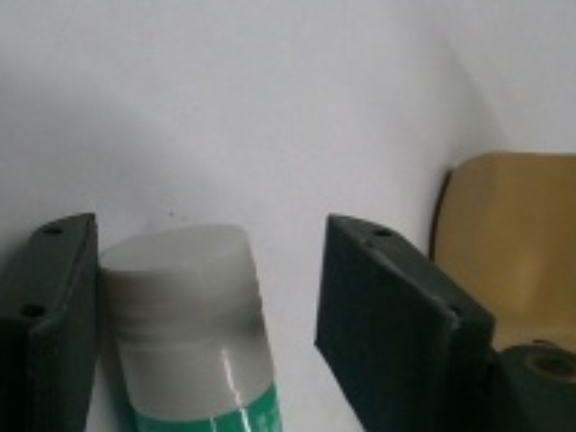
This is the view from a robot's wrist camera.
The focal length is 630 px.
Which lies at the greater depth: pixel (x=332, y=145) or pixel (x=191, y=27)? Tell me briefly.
Pixel (x=332, y=145), I'd say.
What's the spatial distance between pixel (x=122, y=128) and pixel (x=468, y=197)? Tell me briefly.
Around 14.2 cm, point to point.
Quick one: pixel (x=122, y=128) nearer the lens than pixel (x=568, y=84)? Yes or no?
yes
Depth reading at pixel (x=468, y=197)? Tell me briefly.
22.3 cm from the camera.
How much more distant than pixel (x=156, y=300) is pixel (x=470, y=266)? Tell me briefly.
The gap is 12.7 cm.
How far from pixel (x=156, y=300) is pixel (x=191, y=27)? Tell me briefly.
It comes to 6.5 cm.
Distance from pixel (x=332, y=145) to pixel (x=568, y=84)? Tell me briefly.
Just about 26.1 cm.
